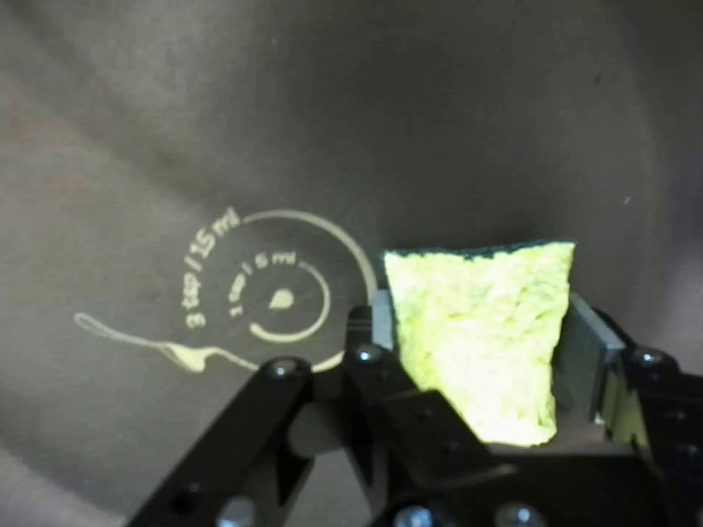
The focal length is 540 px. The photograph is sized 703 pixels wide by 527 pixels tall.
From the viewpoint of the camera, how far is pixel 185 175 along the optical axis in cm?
14.9

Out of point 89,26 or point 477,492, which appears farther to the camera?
point 89,26

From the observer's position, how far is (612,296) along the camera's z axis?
169 millimetres

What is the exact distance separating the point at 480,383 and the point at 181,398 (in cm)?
10.0

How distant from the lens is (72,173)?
0.149m

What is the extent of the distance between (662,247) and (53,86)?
0.177m

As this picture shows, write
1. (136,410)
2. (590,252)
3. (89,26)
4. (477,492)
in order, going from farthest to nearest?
(136,410) → (590,252) → (89,26) → (477,492)

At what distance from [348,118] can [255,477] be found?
9.3 cm

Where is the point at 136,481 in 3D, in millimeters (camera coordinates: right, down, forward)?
(-79, 80, 200)

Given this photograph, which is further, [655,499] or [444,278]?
[444,278]

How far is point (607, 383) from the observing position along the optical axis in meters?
0.126

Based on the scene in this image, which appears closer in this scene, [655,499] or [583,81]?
[655,499]

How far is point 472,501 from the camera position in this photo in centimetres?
7.2

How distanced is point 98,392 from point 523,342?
0.452ft

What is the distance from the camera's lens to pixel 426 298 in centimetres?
14.8

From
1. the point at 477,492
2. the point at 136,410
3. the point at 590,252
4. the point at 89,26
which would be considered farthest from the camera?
the point at 136,410

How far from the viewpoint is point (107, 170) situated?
0.148 metres

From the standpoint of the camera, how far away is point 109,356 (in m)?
0.176

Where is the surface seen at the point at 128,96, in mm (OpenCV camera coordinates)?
(-57, -43, 140)

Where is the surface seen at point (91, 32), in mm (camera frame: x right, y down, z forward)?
(-63, -56, 133)

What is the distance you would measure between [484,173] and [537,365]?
0.185 feet

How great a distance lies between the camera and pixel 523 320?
14.8 centimetres

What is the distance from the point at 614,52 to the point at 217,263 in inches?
4.86
